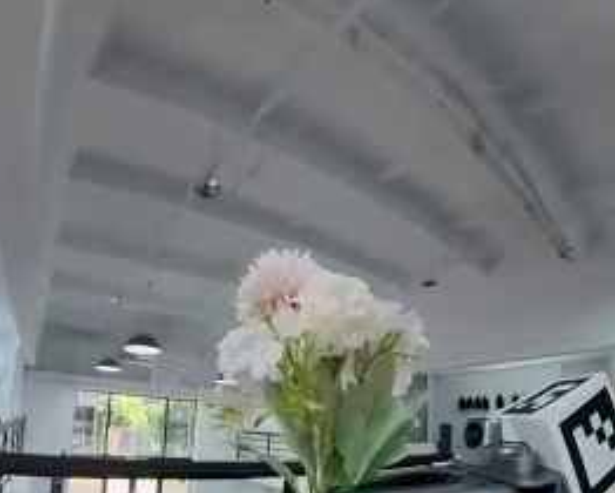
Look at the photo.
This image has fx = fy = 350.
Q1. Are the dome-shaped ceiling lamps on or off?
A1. on

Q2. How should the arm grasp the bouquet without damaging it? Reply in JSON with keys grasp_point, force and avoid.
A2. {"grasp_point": "stems, below the blooms", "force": "light", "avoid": "squeezing the petals"}

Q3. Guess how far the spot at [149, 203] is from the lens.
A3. 13.0 ft

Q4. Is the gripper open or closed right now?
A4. can't tell, gripper not in view

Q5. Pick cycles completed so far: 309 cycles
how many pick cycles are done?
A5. 309 cycles

